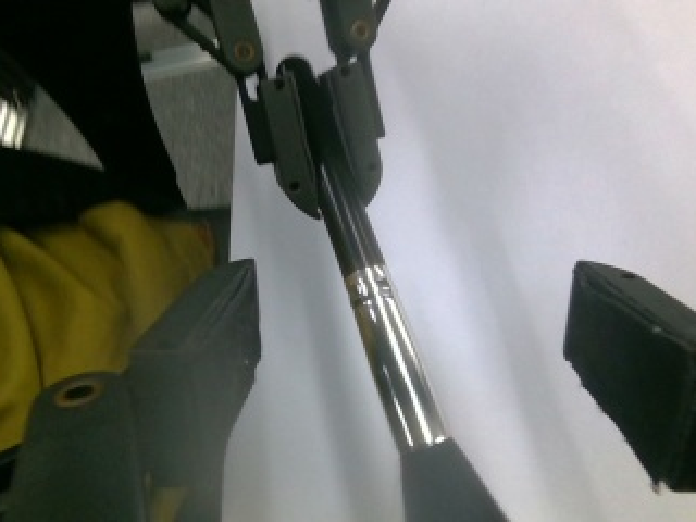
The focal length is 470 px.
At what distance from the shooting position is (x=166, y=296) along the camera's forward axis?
1.048ft

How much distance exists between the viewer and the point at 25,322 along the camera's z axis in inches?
10.81

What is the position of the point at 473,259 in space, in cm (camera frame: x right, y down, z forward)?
(6.0, -0.1, 22.2)

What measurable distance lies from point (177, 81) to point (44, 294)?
1197mm

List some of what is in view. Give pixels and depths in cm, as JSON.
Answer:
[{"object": "silver ferrule", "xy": [390, 336], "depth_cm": 12.5}, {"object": "yellow cloth", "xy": [18, 303], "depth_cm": 28.2}]

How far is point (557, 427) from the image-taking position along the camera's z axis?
0.607 ft

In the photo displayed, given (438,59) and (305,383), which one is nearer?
(305,383)

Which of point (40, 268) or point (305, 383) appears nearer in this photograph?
point (305, 383)

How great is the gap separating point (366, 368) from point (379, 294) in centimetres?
8.7

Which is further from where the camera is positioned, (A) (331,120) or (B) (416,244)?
(B) (416,244)

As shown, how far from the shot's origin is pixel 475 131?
0.829 ft

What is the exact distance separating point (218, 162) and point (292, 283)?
1.03 m

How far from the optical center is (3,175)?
0.32m

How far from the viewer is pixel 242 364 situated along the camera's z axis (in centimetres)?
9.1

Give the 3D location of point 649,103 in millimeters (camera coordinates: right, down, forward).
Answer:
(162, -85, 243)

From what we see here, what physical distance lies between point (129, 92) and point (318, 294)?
0.27 m

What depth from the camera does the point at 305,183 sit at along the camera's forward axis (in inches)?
5.31

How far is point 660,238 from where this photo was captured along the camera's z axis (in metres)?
0.21
